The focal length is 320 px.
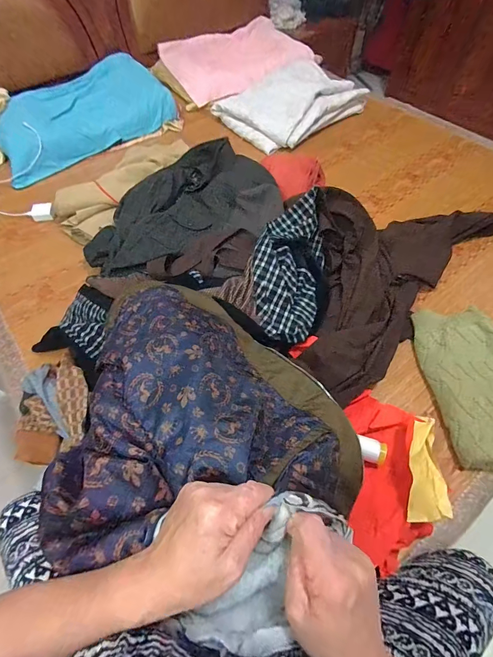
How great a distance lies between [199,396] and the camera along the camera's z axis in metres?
0.367

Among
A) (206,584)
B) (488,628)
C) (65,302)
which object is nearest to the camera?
(206,584)

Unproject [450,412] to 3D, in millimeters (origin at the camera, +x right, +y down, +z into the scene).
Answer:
(412, 170, 657)

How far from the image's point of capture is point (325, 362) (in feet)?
2.180

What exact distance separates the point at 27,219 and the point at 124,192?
0.315 metres

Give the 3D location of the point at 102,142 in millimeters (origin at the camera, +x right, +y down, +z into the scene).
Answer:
(-526, -678, 1185)

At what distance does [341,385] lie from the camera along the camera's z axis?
66.4 centimetres

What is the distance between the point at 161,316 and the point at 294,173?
1.946 feet

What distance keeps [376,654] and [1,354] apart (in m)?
0.870

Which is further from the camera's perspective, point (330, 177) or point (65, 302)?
point (330, 177)

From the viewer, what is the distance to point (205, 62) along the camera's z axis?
1.407m

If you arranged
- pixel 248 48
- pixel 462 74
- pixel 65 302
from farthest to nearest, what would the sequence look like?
pixel 462 74, pixel 248 48, pixel 65 302

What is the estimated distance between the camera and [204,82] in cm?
137.0

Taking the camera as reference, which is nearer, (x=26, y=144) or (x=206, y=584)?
(x=206, y=584)

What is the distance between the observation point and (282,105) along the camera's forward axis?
1206mm

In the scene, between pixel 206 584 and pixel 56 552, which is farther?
pixel 56 552

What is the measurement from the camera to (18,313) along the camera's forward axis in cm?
83.1

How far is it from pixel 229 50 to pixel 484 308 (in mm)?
1478

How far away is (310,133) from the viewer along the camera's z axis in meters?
1.204

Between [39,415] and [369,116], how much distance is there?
152.4cm

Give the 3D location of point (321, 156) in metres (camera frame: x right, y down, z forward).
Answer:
(0.275, -0.629, 1.185)

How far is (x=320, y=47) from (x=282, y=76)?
0.697 meters

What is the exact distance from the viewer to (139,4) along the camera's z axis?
4.454ft
